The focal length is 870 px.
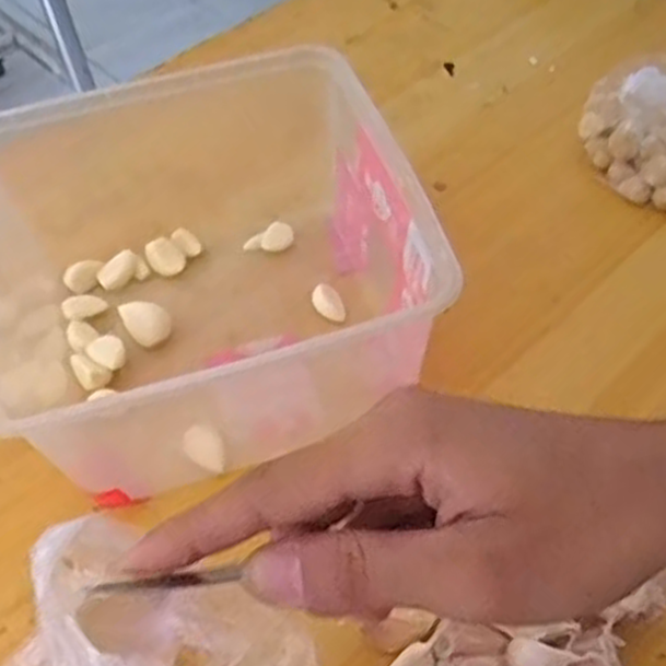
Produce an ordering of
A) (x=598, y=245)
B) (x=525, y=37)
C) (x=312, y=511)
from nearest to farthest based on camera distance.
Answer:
1. (x=312, y=511)
2. (x=598, y=245)
3. (x=525, y=37)

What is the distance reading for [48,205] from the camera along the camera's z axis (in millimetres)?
569

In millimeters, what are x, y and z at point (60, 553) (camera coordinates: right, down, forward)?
(-92, 75, 310)

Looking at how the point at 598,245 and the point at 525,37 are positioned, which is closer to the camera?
the point at 598,245

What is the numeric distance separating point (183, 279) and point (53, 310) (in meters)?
0.071

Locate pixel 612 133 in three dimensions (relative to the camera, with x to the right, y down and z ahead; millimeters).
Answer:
(171, -122, 511)

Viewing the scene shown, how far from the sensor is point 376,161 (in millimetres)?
421

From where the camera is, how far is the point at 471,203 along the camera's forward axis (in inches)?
20.78

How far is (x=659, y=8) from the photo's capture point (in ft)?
2.120

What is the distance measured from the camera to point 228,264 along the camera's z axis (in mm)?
500

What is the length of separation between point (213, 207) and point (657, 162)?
265mm

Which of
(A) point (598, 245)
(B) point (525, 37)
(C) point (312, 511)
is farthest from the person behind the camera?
(B) point (525, 37)

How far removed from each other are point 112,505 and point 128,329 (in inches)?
3.95

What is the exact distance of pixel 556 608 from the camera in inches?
9.03

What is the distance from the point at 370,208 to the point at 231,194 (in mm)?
121

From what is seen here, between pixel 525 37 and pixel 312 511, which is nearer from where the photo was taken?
pixel 312 511

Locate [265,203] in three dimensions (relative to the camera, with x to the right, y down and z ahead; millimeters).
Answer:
(-40, -79, 530)

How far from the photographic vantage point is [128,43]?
6.203 feet

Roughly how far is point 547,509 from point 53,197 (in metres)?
0.441

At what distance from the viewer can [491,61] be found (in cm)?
60.9

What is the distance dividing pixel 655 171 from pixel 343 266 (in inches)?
7.52

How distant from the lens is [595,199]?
1.693 feet
